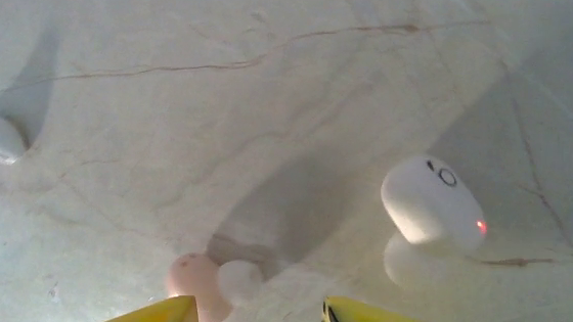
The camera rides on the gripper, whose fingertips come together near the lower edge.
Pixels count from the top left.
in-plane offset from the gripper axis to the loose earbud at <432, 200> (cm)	right: 3.5 and up: 3.0
